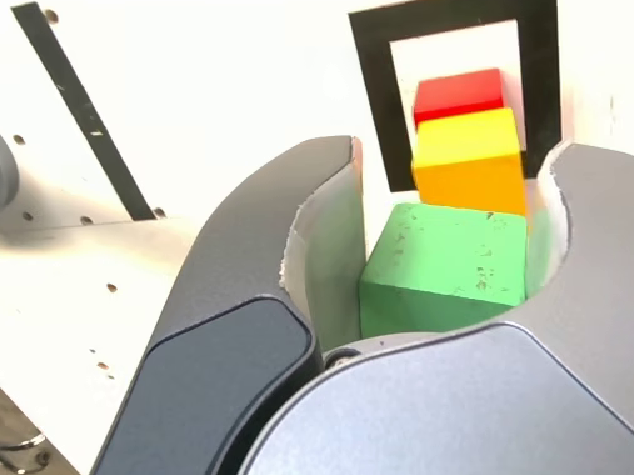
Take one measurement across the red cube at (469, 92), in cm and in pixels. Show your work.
Physical size: about 4.1 cm
Endpoints: (414, 105), (502, 85)
Apparent size = sqrt((502 - 414)^2 + (105 - 85)^2) = 90 px
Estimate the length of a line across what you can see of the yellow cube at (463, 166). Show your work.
Physical size: about 4.0 cm
Endpoints: (414, 173), (521, 160)
Apparent size = sqrt((521 - 414)^2 + (173 - 160)^2) = 108 px
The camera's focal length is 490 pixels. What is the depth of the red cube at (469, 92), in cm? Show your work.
Distance from the camera = focal length * physical size / apparent size = 490 * 4.1 / 90 = 22.3 cm
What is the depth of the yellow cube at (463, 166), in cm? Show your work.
Distance from the camera = focal length * physical size / apparent size = 490 * 4.0 / 108 = 18.1 cm
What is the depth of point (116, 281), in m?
0.385
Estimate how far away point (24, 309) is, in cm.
43.1
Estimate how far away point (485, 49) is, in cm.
23.9
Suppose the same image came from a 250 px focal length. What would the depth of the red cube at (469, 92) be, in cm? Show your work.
Distance from the camera = focal length * physical size / apparent size = 250 * 4.1 / 90 = 11.4 cm
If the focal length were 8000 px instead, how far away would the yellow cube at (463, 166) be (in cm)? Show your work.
Distance from the camera = focal length * physical size / apparent size = 8000 * 4.0 / 108 = 296.3 cm
